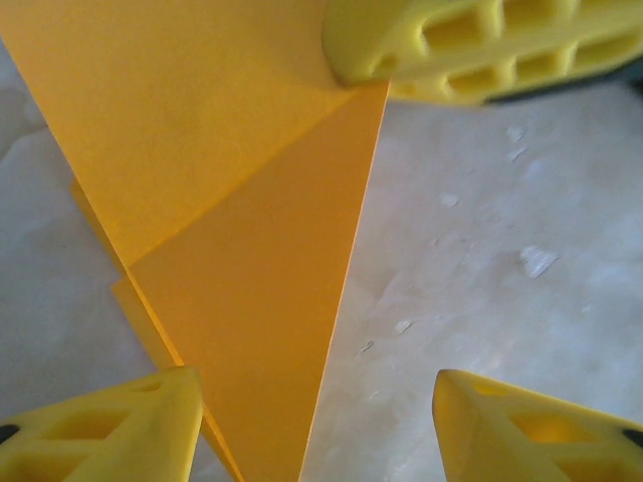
Is the spot at pixel (372, 62) less than 12 cm out from the lens? True or false?
Answer: true
Tell me how far into the scene the spot at pixel (631, 385) sits, measured from the camera.
Answer: roughly 15.1 cm
Need depth of the spot at pixel (348, 93) from the camera.
Answer: roughly 9.9 cm
what is distance of the spot at pixel (31, 263) to the camera
Answer: roughly 13.4 cm
which is nearer, the spot at pixel (532, 126) or the spot at pixel (378, 73)
Answer: the spot at pixel (378, 73)
How much distance separates the camera from the spot at pixel (593, 415)?
Answer: roughly 6.9 cm
Find the distance between the spot at pixel (378, 73) and the spot at pixel (532, 126).
Answer: roughly 12.8 cm
Judging from the image, how far is the spot at pixel (31, 263) from the spot at pixel (372, 62)?
Answer: roughly 13.0 cm
